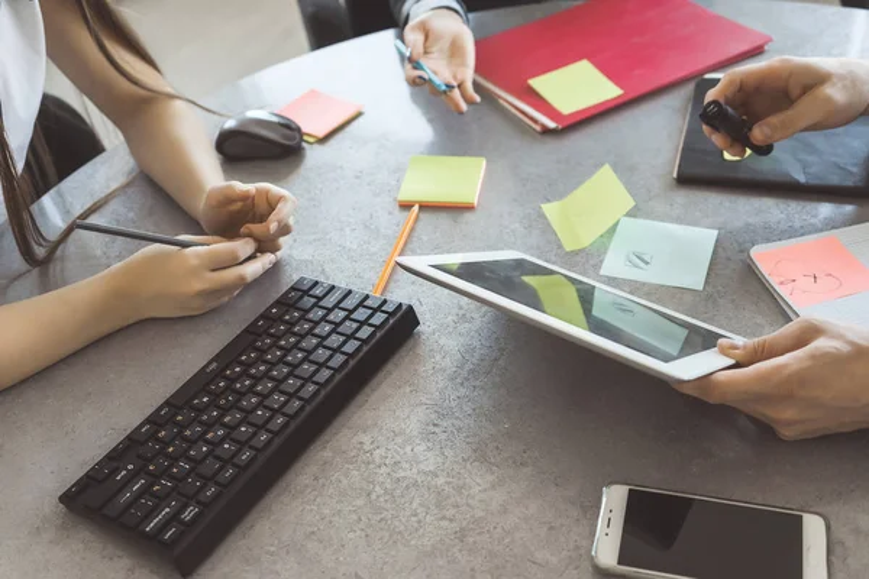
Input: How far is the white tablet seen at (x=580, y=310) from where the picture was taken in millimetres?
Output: 829
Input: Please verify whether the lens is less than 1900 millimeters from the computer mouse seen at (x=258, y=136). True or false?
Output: true
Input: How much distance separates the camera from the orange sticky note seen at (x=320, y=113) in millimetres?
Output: 1130
